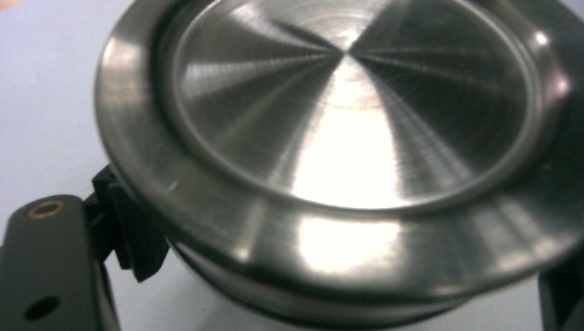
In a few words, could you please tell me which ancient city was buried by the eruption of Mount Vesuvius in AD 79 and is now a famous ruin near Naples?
Pompeii (Herculaneum was buried too)
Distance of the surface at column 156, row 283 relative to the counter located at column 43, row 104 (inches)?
5.0 inches
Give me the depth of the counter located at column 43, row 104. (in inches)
6.6 inches
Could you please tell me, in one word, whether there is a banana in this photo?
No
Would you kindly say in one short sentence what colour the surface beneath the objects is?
The surface is white.
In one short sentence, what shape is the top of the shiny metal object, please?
The top of the metal object is round.
